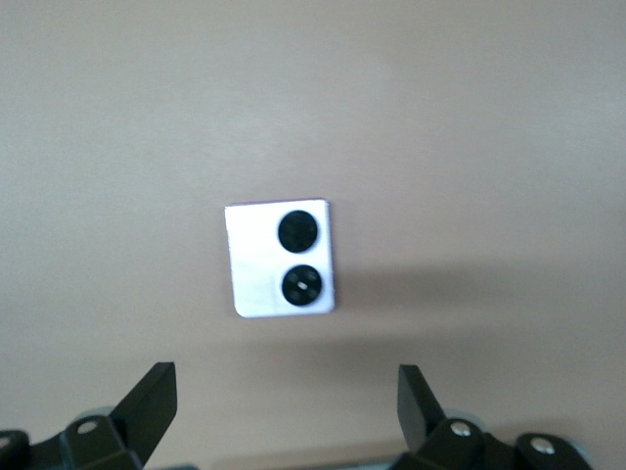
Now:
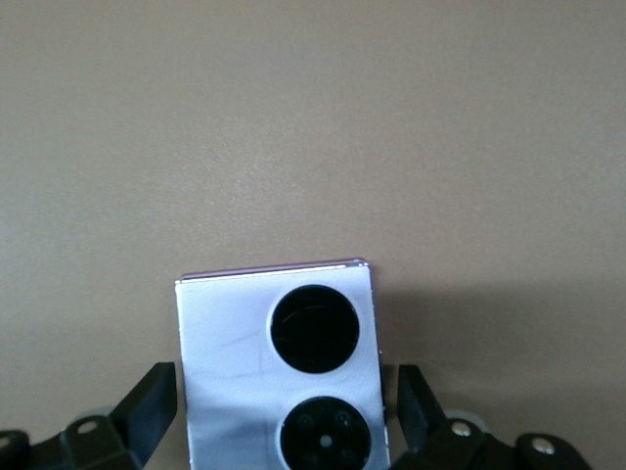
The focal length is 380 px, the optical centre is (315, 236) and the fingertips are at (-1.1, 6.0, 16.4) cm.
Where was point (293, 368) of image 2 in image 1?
[287, 251]
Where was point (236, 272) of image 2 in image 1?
[257, 203]
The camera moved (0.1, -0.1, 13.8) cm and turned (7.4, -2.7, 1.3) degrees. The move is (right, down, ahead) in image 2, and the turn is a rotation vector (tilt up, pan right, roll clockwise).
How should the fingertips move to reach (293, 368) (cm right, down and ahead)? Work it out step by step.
In image 1: (287, 251)
Lens distortion: small
Corrected for the turn = (287, 251) rotated by (-7.4, 2.7, -1.3) degrees = (306, 301)
Parallax in y = 301 − 368 = -67 px
Pixels from centre = 301 − 236 = 65 px
Depth = (focal length × move down − pixels from centre × move ahead) / parallax = (380 × (-0.1) − 65 × 13.8) / (-67) = (-38 − 897) / (-67) = -935 / (-67) = 14.0 cm
Right of the camera = (x − centre x) × depth / focal length = (293 − 315) × 14.0 / 380 = -0.8 cm
Down from the camera = (y − centre y) × depth / focal length = (368 − 236) × 14.0 / 380 = 4.9 cm
From the fingertips = (right, down, depth) − fingertips = (-0.8, 4.9, 14.0) − (-1.1, 6.0, 16.4) = (0.3, -1.1, -2.4) cm
Between the fingers? maybe
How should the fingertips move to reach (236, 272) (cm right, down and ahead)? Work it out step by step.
In image 1: (257, 203)
Lens distortion: small
Corrected for the turn = (257, 203) rotated by (-7.4, 2.7, -1.3) degrees = (275, 253)
Parallax in x = 275 − 236 = 39 px
Pixels from centre = 275 − 315 = -40 px
Depth = (focal length × move right − pixels from centre × move ahead) / parallax = (380 × 0.1 − (-40) × 13.8) / 39 = (38 − (-552)) / 39 = 590 / 39 = 15.1 cm
Right of the camera = (x − centre x) × depth / focal length = (236 − 315) × 15.1 / 380 = -3.1 cm
Down from the camera = (y − centre y) × depth / focal length = (272 − 236) × 15.1 / 380 = 1.4 cm
From the fingertips = (right, down, depth) − fingertips = (-3.1, 1.4, 15.1) − (-1.1, 6.0, 16.4) = (-2.0, -4.6, -1.3) cm
Between the fingers? no
